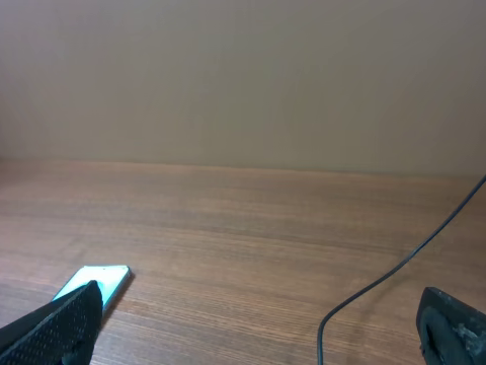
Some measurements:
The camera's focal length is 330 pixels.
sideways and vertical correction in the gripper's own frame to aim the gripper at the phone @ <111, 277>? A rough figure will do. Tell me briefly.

Move 17 centimetres left and 19 centimetres down.

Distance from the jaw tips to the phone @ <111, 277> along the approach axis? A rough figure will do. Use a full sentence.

The fingertips would draw even with the phone @ <111, 277> after a forward move of 23 centimetres.

